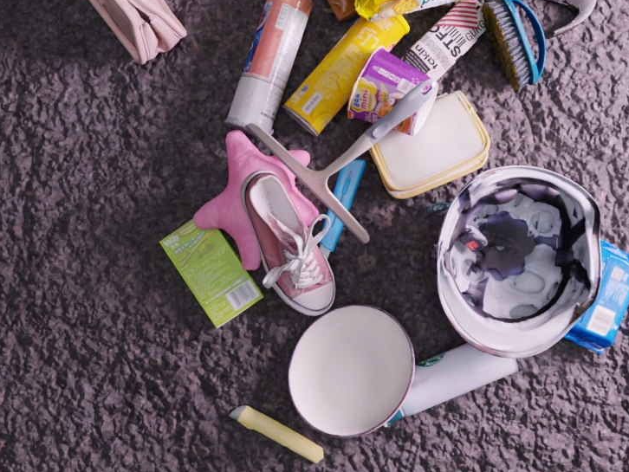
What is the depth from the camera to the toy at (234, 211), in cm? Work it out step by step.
Edge pixels: (298, 149), (248, 270)
Real size parallel to the image plane ~ 19.2 cm
Size in pixels = sqrt((298 - 248)**2 + (270 - 149)**2) = 131 px
Focal length ~ 790 px
Depth = focal length * real size / size in pixels = 790 * 19.2 / 131 = 115.8 cm
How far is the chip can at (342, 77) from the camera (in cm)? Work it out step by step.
Edge pixels: (399, 15), (301, 125)
Real size parallel to the image plane ~ 21.7 cm
Size in pixels = sqrt((399 - 301)**2 + (125 - 15)**2) = 147 px
Depth = focal length * real size / size in pixels = 790 * 21.7 / 147 = 116.6 cm
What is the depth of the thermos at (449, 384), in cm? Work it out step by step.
Edge pixels: (383, 425), (517, 369)
Real size parallel to the image plane ~ 21.1 cm
Size in pixels = sqrt((517 - 383)**2 + (425 - 369)**2) = 145 px
Depth = focal length * real size / size in pixels = 790 * 21.1 / 145 = 115.0 cm
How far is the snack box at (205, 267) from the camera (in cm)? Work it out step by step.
Edge pixels: (182, 225), (241, 312)
Real size parallel to the image plane ~ 15.7 cm
Size in pixels = sqrt((241 - 182)**2 + (312 - 225)**2) = 105 px
Depth = focal length * real size / size in pixels = 790 * 15.7 / 105 = 118.1 cm
